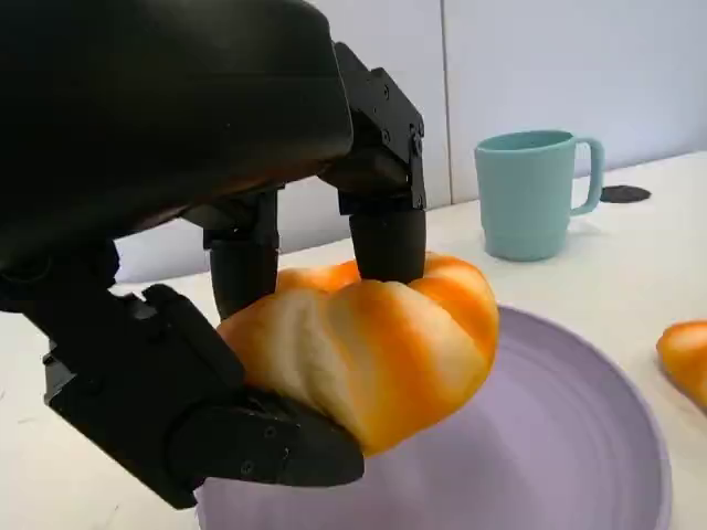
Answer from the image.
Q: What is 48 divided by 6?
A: 48 divided by 6 is 8.
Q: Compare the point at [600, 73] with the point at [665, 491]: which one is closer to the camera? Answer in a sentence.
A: Between the point at [600, 73] and the point at [665, 491], the one more in the foreground is the point at [665, 491].
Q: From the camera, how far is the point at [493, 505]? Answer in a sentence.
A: From the viewpoint of this photo, the point at [493, 505] is 18.5 cm away.
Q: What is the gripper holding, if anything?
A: It is holding an orange and cream bread roll that may be a toy.
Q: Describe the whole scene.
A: A black robotic hand grips a bread roll above a light purple plate on a pale surface. A light teal mug stands further back near a white wall, and part of another bread-like item shows at the right edge.
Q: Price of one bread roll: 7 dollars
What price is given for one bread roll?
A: 7 dollars
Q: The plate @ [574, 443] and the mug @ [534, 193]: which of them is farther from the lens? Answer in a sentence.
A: Of the pair the plate @ [574, 443] and the mug @ [534, 193], the one farther out is the mug.
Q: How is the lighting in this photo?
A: Bright and fairly even
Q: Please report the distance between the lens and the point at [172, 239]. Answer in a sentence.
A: Seen from the camera, the point at [172, 239] lies at a depth of 45.6 cm.
